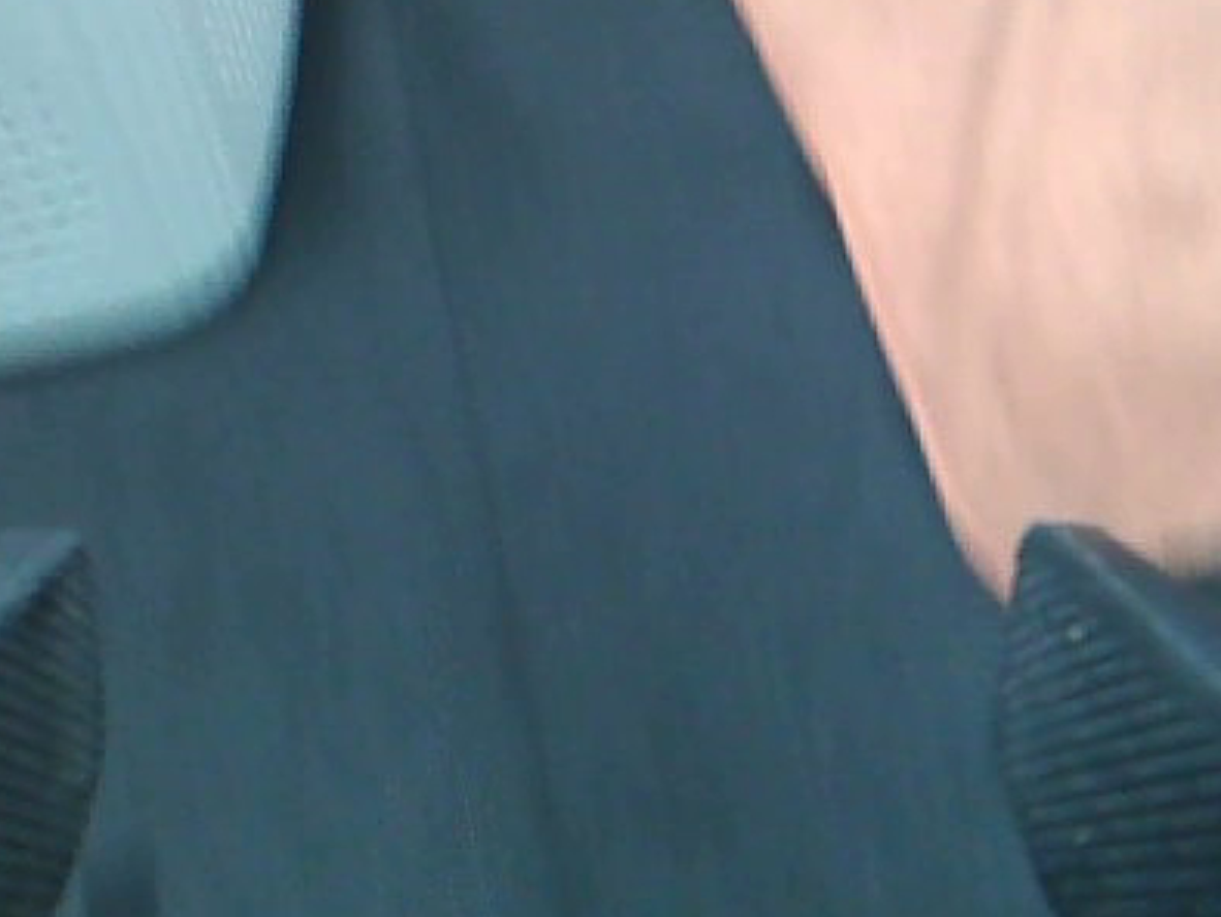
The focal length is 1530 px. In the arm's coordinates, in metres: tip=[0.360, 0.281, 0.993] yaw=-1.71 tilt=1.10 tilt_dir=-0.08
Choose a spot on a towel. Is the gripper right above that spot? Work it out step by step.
Towel: pixel (1110, 60)
Going straight down, the gripper lands: below the image
Offset right in the image ≈ 0.167 m
Offset up in the image ≈ 0.330 m
Image right, in the arm's axes = (cos(yaw), sin(yaw)) = (cos(-1.71), sin(-1.71)) = (-0.139, -0.990)
Image up, in the arm's axes = (-sin(yaw), cos(yaw)) = (0.990, -0.139)
Move = offset right × image right + offset up × image up = 0.167 × (-0.139, -0.990) + 0.330 × (0.990, -0.139) = (0.303, -0.211) m
Target = tip + move = (0.360, 0.281) + (0.303, -0.211) = (0.663, 0.070) m
Length of the move = √(0.303² + (-0.211)²) = 0.369 m
Lined up (within 0.02 m)? 0.369 ≥ 0.02, so no
